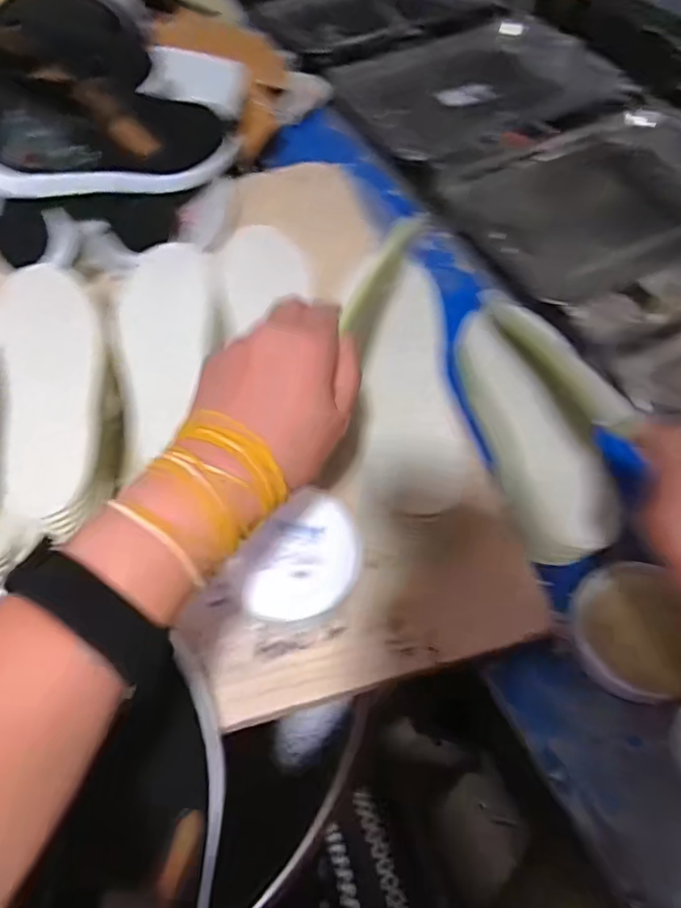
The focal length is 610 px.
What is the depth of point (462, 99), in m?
0.886
